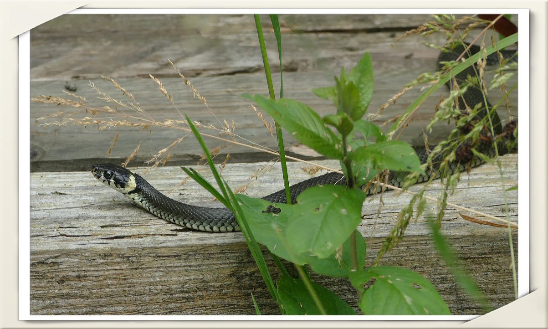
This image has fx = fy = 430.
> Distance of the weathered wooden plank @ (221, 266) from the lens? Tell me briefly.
The camera is 25.5 cm from the weathered wooden plank @ (221, 266).
